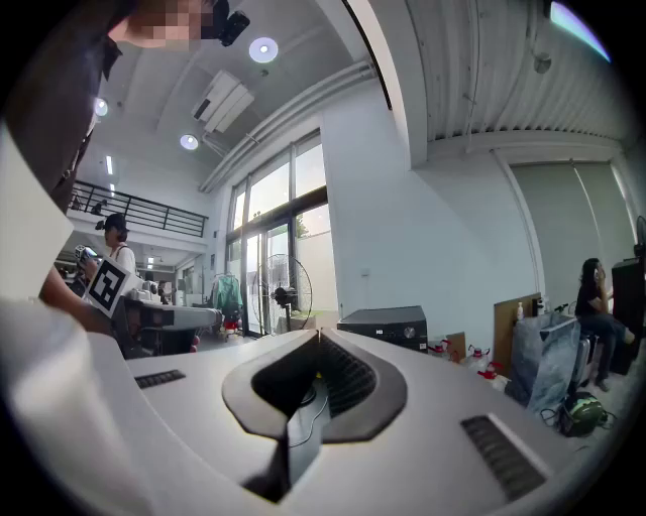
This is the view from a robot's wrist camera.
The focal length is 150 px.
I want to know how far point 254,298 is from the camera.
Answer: The depth is 301.9 centimeters.
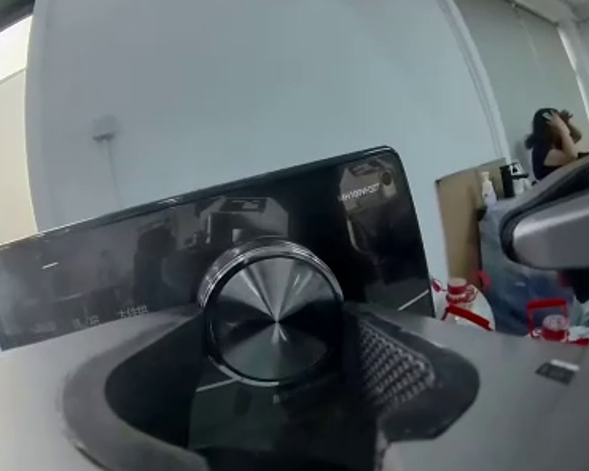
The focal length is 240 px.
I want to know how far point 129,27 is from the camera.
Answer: The depth is 59.6 centimeters.
